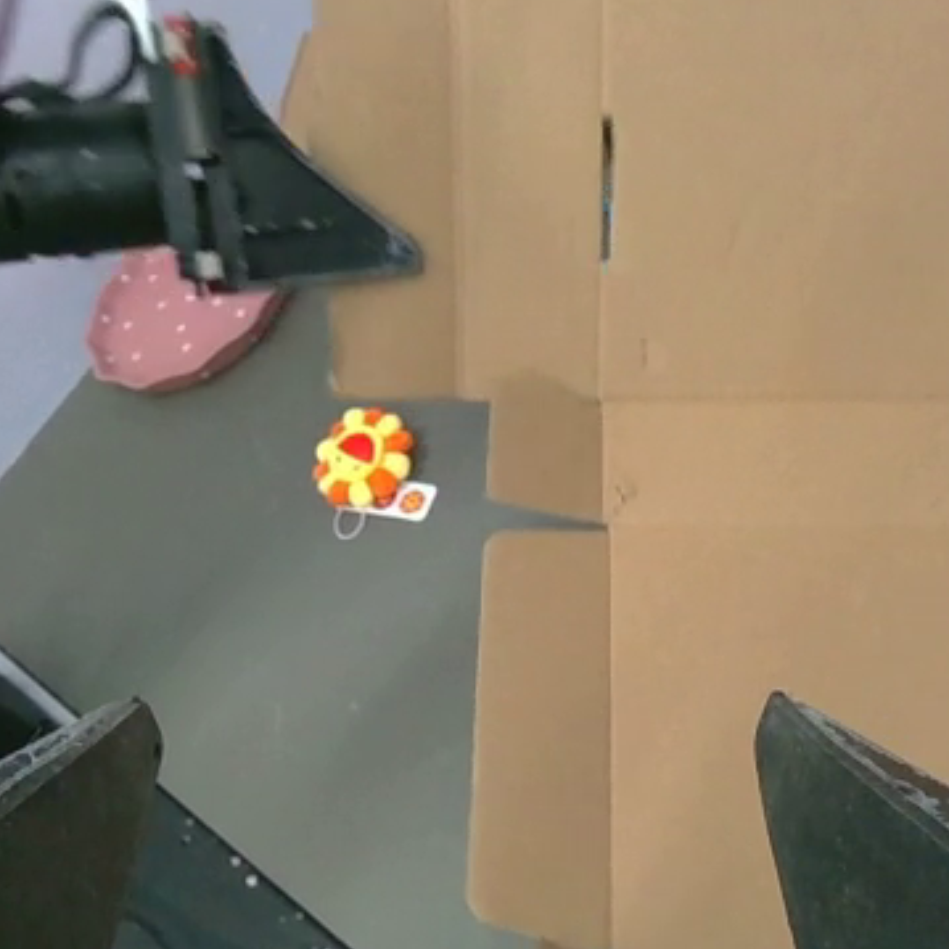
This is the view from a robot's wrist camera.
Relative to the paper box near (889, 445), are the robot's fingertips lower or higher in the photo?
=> Lower.
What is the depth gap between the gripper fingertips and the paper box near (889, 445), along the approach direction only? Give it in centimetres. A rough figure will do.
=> 27 cm.
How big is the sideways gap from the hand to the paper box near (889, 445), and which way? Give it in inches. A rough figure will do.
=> Right 8 in.
